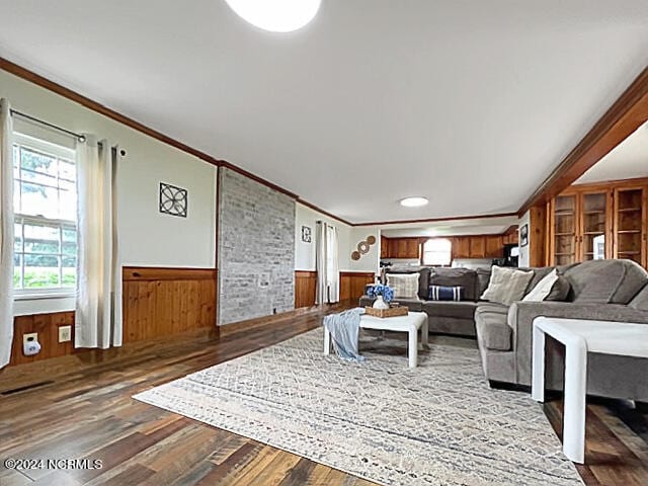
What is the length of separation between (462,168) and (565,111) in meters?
1.70

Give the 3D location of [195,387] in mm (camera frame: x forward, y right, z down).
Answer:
(2529, -917, 1033)

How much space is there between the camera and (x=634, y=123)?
9.16 feet

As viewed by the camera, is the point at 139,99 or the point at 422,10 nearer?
the point at 422,10

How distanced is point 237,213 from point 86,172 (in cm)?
216

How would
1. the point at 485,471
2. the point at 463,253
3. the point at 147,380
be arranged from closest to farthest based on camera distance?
the point at 485,471, the point at 147,380, the point at 463,253

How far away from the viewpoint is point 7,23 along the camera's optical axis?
205cm

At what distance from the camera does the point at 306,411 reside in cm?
213

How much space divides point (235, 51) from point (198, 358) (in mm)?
2650

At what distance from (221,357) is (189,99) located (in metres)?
2.35

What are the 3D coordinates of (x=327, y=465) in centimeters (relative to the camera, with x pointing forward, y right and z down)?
(157, 2, 98)

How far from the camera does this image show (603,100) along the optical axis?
2752mm

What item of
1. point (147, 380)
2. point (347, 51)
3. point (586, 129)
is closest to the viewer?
point (347, 51)

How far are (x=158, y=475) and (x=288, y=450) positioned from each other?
22.1 inches

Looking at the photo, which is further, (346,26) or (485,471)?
(346,26)

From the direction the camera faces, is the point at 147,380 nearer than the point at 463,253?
Yes

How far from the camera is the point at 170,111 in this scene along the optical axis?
319 centimetres

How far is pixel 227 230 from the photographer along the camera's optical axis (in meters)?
4.74

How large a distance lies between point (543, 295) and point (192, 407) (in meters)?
2.67

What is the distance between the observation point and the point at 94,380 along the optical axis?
266 centimetres

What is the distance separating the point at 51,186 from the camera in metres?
2.86

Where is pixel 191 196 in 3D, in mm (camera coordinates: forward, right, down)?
(4223, -1579, -551)

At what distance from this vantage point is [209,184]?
451 cm
